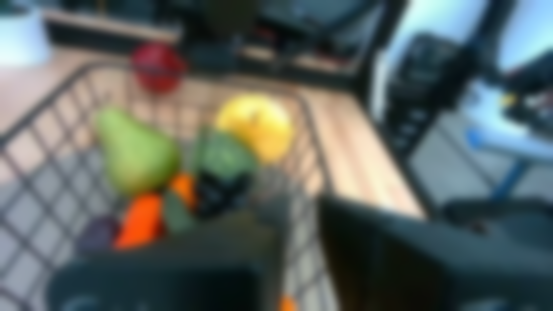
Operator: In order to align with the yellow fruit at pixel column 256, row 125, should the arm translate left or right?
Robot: Left for the yellow fruit at pixel column 256, row 125.
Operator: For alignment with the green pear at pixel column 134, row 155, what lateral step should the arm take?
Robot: 140 millimeters left, approximately.
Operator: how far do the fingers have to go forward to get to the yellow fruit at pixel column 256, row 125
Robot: 158 millimeters.
